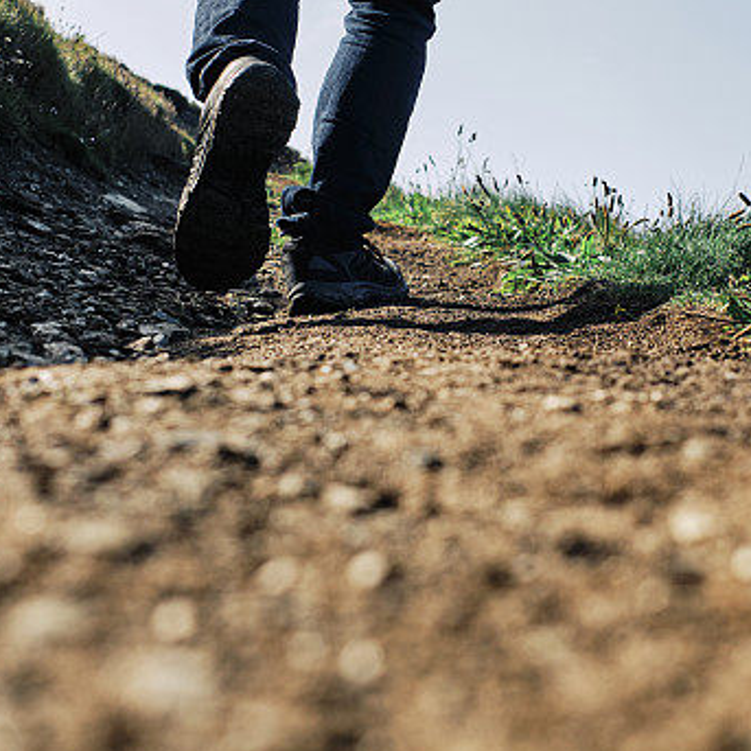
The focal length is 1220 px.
**Question:** Width across the black shoe at <233, 176>, please. (in m) Roughly is fine.
**Answer:** 0.1 metres

**Question:** What is the length of the black shoe at <233, 176> at its widest or tallest, whichever is longer? (in m) Roughly is fine.
**Answer:** 0.3 metres

**Question:** What is the distance between the camera and the black shoe at <233, 176>? (in m) Roughly is fine.
**Answer:** 1.5 metres

